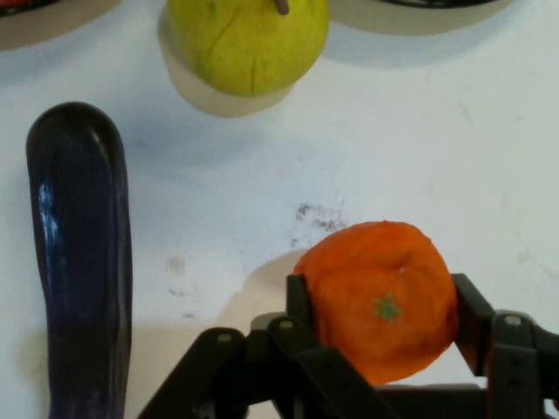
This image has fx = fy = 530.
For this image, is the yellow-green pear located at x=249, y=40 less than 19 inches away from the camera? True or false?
True
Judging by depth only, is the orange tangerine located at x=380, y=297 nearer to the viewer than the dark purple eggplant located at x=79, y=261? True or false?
True
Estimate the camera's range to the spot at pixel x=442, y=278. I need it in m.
Approximately 0.163 metres
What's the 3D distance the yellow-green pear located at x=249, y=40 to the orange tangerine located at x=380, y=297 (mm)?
Approximately 132 millimetres
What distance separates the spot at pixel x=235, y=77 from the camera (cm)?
Approximately 24.5 centimetres
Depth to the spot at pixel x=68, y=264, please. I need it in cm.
Approximately 23.8 centimetres
